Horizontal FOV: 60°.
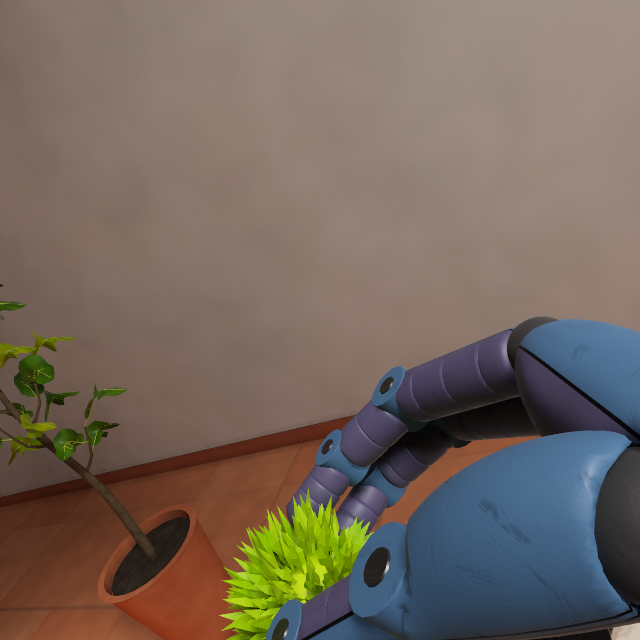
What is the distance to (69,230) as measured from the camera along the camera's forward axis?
257.8cm

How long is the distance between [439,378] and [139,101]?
2.25 meters

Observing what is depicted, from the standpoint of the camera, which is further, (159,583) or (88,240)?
(88,240)

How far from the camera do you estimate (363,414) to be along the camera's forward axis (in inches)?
7.12

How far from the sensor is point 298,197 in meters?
2.10

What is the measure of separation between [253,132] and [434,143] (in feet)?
2.17

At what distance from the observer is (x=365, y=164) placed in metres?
1.95

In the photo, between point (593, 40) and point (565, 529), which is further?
point (593, 40)

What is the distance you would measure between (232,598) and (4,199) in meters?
2.93

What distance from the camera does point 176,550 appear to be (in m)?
1.89

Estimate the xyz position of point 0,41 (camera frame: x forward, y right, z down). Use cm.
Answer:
(216.1, -125.7, -109.6)

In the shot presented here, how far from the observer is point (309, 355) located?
2.51 meters

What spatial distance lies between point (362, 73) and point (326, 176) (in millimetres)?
377

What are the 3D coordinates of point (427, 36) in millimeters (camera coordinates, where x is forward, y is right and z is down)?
(1674, 328, -864)

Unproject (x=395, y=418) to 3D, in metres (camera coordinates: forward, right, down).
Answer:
(0.175, 0.024, 0.031)

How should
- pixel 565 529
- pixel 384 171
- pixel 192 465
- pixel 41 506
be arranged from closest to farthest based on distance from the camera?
1. pixel 565 529
2. pixel 384 171
3. pixel 192 465
4. pixel 41 506

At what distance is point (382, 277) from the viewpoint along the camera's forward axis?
7.120ft

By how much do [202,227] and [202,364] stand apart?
0.77m

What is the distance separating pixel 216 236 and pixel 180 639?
151.3 cm

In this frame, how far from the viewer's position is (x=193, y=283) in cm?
250.5

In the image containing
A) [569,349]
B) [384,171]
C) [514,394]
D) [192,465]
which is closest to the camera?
[569,349]

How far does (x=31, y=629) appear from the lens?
2.67m

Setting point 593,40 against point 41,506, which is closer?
point 593,40
